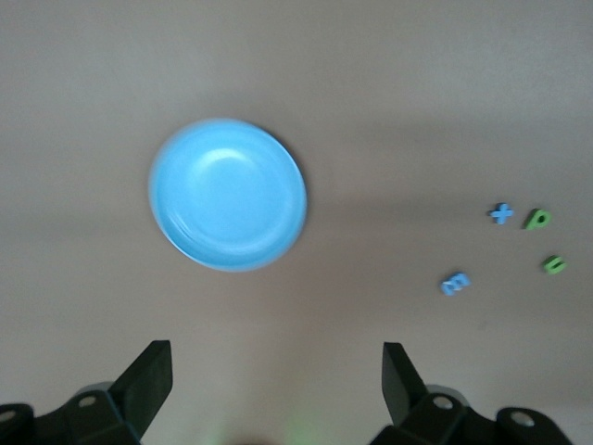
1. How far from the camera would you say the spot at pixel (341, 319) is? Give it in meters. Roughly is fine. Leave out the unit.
0.56
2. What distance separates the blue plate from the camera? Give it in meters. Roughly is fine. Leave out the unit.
0.49
